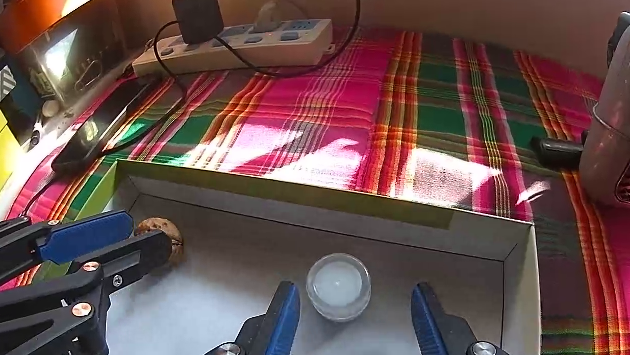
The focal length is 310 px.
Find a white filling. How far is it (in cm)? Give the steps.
Location: (338, 286)
Edges: (312, 283), (361, 283)
Span in the image = 361 − 312 = 49 px
Real span ≈ 2.1 cm
Distance from the camera = focal length × real span / span in the image = 310 × 2.1 / 49 = 13.3 cm
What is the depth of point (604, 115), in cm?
13.7
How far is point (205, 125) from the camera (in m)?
0.228
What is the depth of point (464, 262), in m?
0.148
